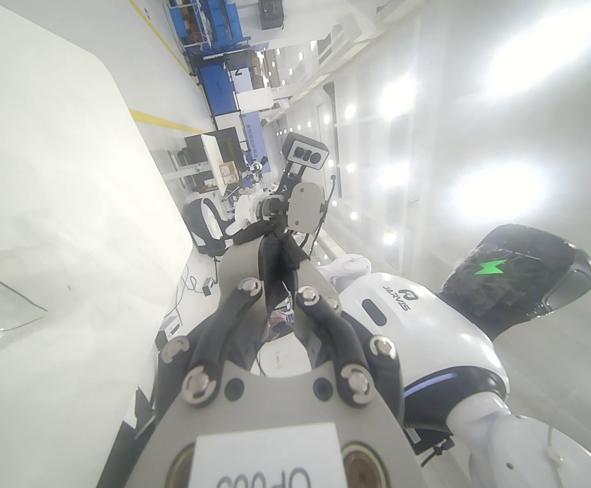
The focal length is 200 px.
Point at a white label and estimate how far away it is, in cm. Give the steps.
Pixel: (272, 450)
Opposite edges: (192, 455), (341, 455)
Size in pixels = 341 - 192 = 149 px
Real size ≈ 3.4 cm
Distance from the camera = focal length × real size / size in pixels = 200 × 3.4 / 149 = 4.6 cm
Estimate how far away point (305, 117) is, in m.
6.816
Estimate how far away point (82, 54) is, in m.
0.488
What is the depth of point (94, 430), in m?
0.291
